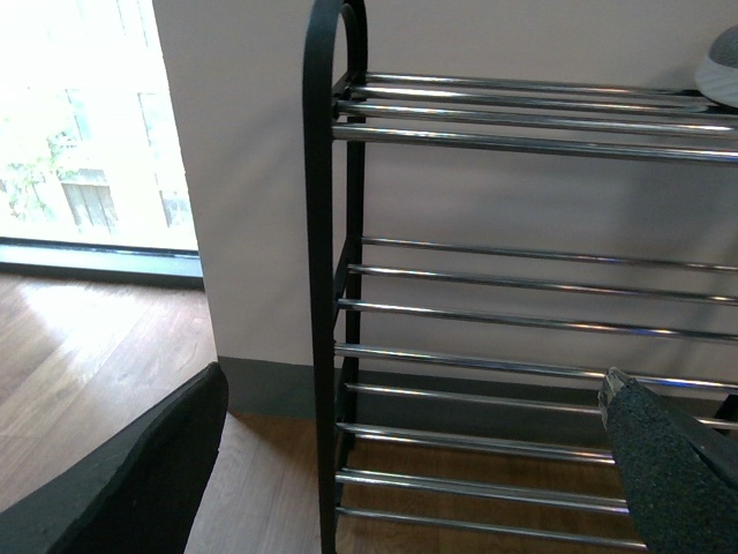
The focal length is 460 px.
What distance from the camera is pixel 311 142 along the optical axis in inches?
10.82

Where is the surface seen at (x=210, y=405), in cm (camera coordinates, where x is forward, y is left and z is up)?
(9.1, 3.1, -2.4)

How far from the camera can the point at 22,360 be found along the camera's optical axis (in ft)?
2.794

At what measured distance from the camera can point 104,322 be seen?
954 mm

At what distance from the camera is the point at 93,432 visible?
27.73 inches

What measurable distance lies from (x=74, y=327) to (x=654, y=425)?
1.087 meters

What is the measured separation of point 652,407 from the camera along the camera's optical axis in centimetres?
8.4

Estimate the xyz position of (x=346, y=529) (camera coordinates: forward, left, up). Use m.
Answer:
(0.585, 0.028, -0.315)

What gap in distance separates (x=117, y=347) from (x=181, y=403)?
3.024 ft

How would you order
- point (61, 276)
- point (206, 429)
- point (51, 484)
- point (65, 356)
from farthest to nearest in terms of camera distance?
1. point (61, 276)
2. point (65, 356)
3. point (206, 429)
4. point (51, 484)

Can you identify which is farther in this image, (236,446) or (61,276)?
(61,276)

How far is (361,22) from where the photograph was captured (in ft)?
1.167

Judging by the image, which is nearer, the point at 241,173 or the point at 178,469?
the point at 178,469

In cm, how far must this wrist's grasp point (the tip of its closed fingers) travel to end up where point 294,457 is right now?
63.1

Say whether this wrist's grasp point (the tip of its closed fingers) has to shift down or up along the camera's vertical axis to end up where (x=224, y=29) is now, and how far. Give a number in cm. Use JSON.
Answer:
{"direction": "up", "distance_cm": 26.3}

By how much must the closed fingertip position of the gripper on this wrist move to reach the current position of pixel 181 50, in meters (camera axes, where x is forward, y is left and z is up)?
(0.349, 0.193, 0.251)

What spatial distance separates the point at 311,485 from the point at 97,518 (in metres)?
0.631

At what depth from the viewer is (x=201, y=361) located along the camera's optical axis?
845mm

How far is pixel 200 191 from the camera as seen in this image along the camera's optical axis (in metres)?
0.523

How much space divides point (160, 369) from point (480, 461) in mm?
571

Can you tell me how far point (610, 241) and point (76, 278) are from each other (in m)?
1.163

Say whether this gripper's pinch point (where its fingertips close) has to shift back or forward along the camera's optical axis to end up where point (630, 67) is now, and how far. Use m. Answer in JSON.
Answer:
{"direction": "forward", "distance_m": 0.312}

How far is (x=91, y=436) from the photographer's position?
0.698m

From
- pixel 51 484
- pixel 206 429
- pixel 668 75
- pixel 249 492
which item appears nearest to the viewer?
pixel 51 484

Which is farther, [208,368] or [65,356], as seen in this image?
[65,356]

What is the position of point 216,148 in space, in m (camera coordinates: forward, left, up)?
(0.496, 0.164, 0.146)

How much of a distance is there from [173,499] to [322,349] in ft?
0.882
